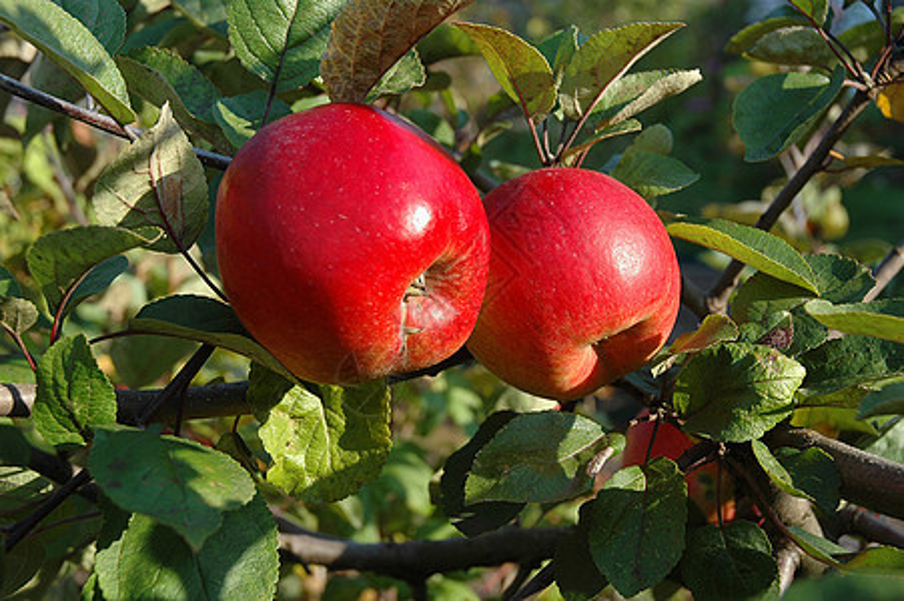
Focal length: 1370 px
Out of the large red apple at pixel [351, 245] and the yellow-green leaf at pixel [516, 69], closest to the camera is the large red apple.
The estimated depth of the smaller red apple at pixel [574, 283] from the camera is 16 inches.
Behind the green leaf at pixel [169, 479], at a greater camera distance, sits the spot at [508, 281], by 2 inches.
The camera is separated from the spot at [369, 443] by 17 inches.
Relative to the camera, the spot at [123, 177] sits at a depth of 16 inches.
